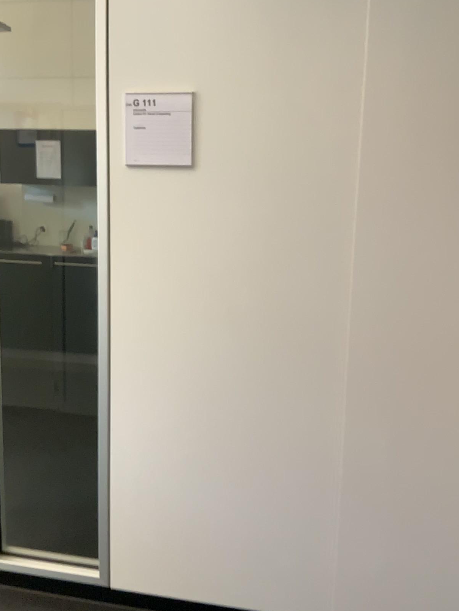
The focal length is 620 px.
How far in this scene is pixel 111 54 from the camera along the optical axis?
180cm

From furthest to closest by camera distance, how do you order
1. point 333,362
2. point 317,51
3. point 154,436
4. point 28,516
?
1. point 28,516
2. point 154,436
3. point 333,362
4. point 317,51

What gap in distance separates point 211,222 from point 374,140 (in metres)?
0.52

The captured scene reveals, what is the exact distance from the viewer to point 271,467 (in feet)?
6.37

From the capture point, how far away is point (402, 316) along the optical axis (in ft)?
5.85

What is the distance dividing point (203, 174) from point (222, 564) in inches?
49.5

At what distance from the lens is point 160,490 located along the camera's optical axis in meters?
2.03

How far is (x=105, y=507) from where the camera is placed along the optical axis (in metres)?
2.07

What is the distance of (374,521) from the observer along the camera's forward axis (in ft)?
6.26

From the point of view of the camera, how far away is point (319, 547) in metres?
1.96

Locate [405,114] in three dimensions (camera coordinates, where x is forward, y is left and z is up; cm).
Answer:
(168, -48, 53)

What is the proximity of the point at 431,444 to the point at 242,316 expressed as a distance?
2.20ft

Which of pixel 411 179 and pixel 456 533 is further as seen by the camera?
pixel 456 533

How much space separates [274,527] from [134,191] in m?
1.14

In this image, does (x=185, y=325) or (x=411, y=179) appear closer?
(x=411, y=179)

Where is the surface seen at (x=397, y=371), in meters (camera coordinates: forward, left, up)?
(1.81, -0.49, -0.19)

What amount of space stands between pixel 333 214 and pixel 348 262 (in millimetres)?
146

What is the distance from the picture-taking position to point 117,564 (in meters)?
2.11

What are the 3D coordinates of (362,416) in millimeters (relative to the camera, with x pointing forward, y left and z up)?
(1856, -398, -332)

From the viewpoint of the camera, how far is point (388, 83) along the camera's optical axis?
5.49ft

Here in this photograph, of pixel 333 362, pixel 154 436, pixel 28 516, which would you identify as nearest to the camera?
pixel 333 362

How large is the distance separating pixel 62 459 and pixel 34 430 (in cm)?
42

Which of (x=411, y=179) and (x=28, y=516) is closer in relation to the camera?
(x=411, y=179)
